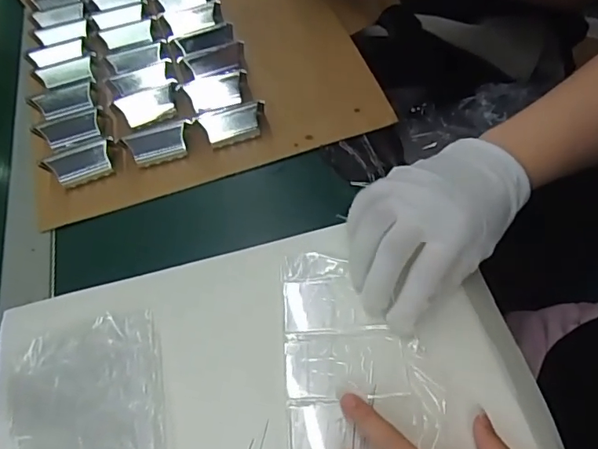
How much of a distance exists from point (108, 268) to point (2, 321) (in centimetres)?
8.7

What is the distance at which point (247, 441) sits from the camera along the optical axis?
0.322 meters

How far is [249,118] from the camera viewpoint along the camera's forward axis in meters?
0.456

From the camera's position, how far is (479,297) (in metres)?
0.371

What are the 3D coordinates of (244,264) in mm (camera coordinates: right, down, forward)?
(-43, 31, 394)

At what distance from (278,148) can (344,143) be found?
60 millimetres

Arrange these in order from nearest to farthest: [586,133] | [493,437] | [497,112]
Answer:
[493,437] < [586,133] < [497,112]

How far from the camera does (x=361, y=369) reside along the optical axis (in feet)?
1.119

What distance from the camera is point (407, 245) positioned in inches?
13.02

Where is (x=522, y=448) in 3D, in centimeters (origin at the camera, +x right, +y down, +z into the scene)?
(13.7, 13.8, 31.0)

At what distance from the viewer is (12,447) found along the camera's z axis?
0.318 meters

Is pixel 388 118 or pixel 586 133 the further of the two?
pixel 388 118

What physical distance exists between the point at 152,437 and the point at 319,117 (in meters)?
0.301

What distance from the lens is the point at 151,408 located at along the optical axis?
1.080 feet

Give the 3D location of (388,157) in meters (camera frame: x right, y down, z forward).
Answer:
(0.080, -0.060, 0.450)

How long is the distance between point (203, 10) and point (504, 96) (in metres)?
0.399

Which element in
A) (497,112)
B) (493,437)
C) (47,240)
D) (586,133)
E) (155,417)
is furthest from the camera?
(497,112)

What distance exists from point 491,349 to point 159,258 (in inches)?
10.21

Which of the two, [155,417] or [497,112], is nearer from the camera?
[155,417]

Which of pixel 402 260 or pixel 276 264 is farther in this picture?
pixel 276 264

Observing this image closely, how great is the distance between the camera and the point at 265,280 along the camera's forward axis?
0.383 m

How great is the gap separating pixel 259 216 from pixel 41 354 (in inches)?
7.48

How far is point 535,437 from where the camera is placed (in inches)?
12.43
